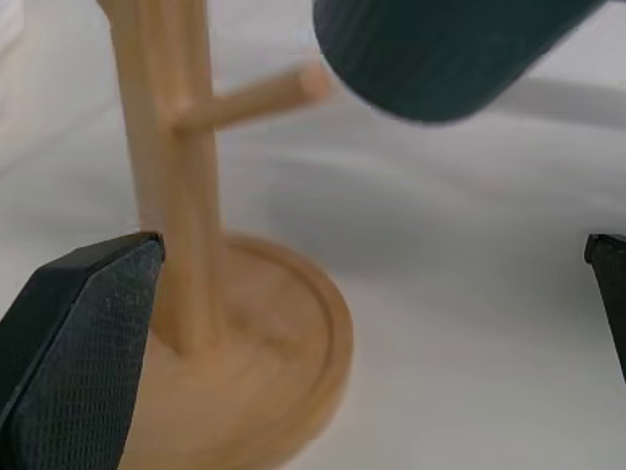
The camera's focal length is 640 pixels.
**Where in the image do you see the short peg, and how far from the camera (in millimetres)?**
(247, 101), 163 millimeters

